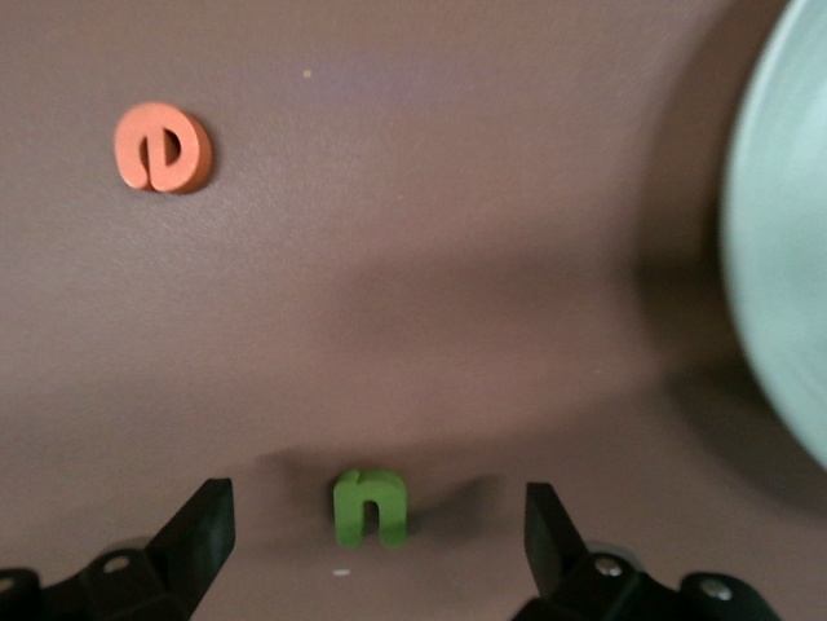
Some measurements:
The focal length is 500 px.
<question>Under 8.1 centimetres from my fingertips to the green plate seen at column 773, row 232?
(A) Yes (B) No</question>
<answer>(B) No</answer>
